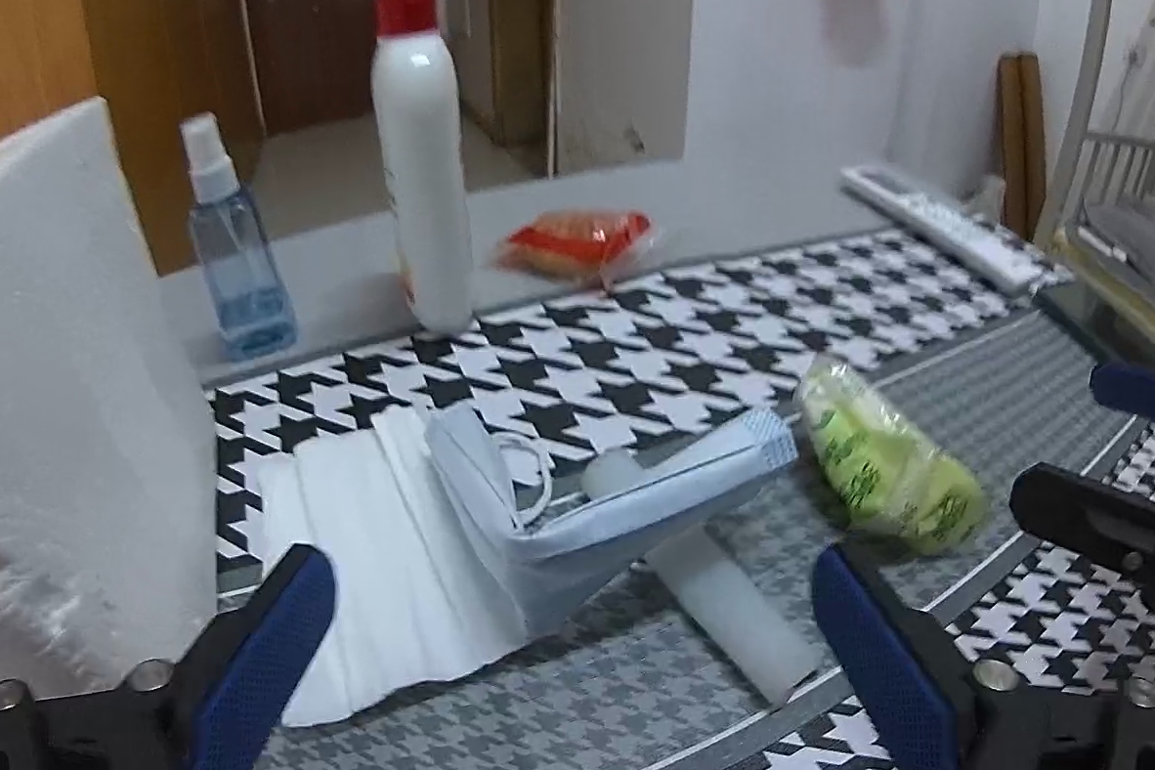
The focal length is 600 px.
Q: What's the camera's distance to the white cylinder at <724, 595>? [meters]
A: About 0.177 meters.
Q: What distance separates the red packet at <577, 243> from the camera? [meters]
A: About 0.332 meters.
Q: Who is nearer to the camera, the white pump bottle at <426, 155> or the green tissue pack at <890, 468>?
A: The green tissue pack.
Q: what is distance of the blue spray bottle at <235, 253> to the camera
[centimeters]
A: About 26.0 centimeters.
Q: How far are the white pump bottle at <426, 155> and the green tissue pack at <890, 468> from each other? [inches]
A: About 8.8 inches.
